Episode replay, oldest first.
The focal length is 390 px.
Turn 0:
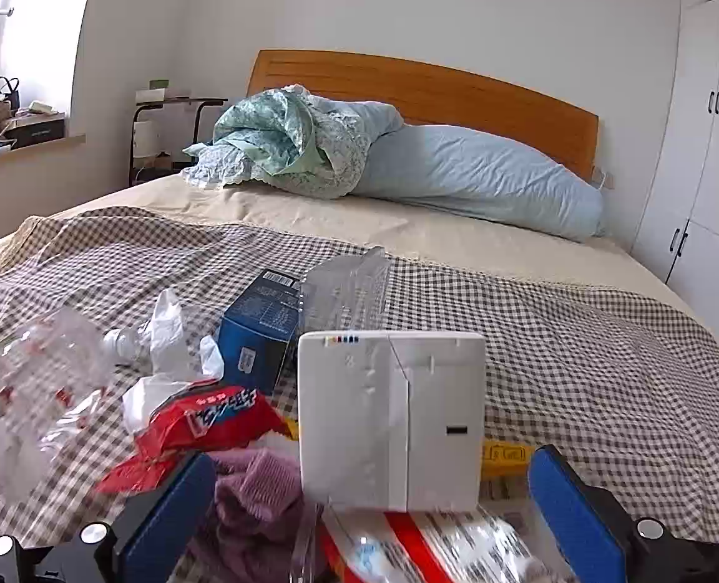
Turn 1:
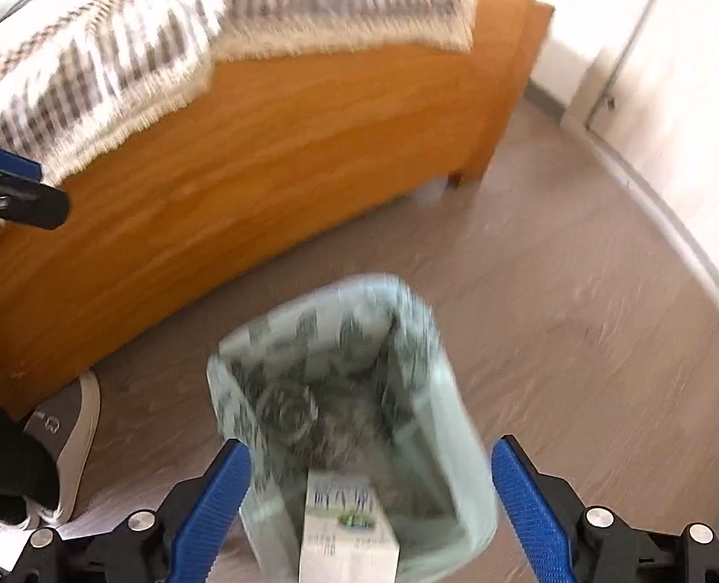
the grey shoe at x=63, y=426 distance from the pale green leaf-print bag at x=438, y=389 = 538 mm.
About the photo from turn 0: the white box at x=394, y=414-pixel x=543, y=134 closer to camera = The white box at x=394, y=414.
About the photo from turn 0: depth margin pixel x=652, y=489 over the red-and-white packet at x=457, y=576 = 144 mm.
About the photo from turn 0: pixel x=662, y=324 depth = 583 mm.
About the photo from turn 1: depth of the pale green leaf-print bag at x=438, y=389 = 320 mm.
